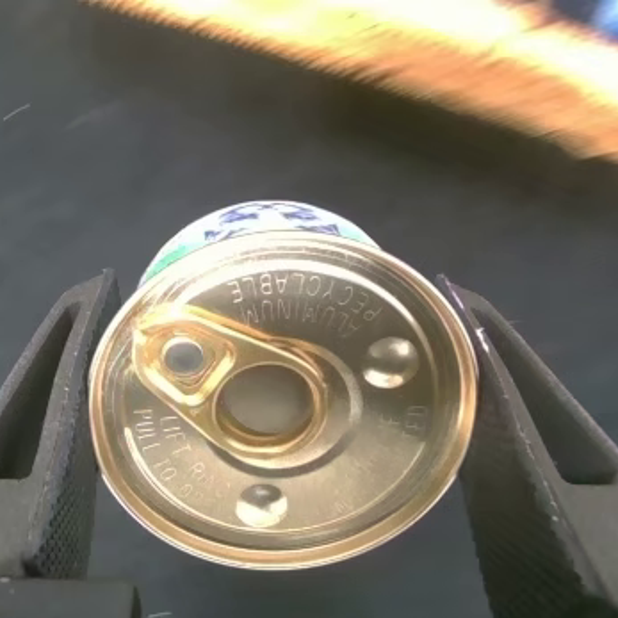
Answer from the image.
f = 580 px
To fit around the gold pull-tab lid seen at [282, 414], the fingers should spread 64 mm.
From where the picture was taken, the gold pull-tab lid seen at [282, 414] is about 98 mm away.
